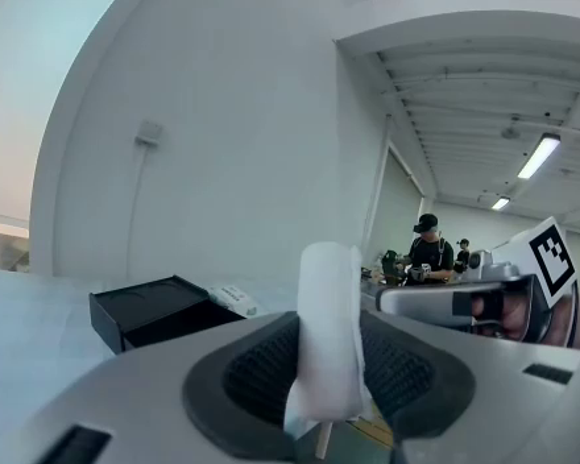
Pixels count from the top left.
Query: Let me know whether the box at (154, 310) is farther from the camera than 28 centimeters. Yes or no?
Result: yes
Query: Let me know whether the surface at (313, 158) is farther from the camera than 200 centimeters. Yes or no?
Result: no
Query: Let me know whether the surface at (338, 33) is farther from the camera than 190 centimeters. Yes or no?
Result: no
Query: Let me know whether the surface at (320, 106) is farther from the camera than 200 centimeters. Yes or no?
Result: no
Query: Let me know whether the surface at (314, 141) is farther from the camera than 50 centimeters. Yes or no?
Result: yes
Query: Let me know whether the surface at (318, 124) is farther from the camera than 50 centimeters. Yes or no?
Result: yes
